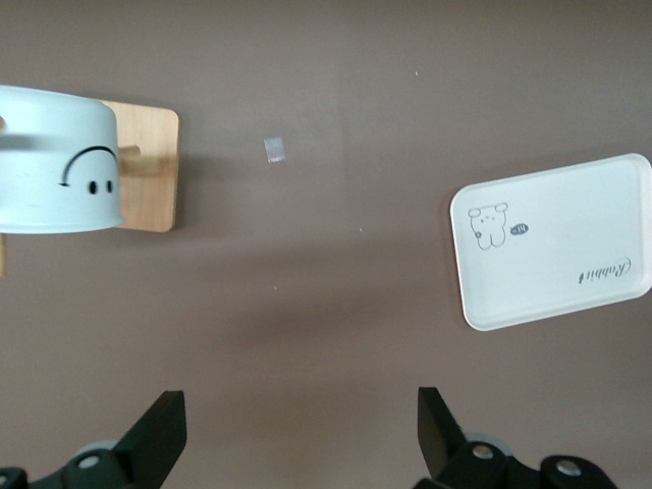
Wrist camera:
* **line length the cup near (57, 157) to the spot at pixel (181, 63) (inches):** 13.1
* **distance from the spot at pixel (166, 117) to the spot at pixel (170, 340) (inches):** 12.0
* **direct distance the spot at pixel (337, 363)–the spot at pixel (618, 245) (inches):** 18.0
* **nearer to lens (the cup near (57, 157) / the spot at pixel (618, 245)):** cup near (57, 157)
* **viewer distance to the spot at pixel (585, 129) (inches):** 22.0
